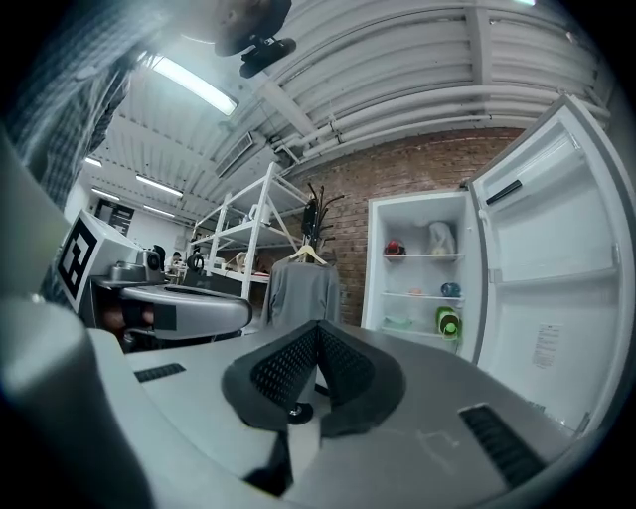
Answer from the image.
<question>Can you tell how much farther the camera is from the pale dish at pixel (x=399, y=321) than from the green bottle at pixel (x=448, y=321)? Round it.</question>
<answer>The pale dish at pixel (x=399, y=321) is 27 cm farther back.</answer>
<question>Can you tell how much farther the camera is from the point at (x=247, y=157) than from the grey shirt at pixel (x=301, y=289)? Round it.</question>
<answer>The point at (x=247, y=157) is 97 cm farther back.</answer>
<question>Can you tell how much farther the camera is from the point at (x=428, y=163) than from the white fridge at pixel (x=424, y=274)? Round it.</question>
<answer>The point at (x=428, y=163) is 20 cm farther back.</answer>
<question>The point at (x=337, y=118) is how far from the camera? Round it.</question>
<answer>That's 143 cm.</answer>
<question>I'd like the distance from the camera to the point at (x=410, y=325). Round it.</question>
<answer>About 74 cm.</answer>
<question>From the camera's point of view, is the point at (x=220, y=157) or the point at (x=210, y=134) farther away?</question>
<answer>That would be the point at (x=220, y=157).</answer>
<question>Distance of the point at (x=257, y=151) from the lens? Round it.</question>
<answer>That's 176 cm.</answer>
